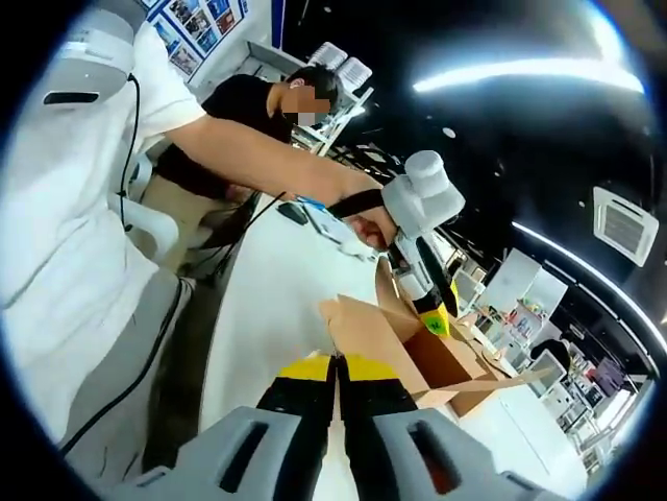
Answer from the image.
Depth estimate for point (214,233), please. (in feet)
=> 2.5
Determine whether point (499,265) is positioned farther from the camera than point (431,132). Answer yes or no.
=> Yes
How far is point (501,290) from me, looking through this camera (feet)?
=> 12.9
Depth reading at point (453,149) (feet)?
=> 9.9
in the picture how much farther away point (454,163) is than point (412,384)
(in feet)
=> 10.6
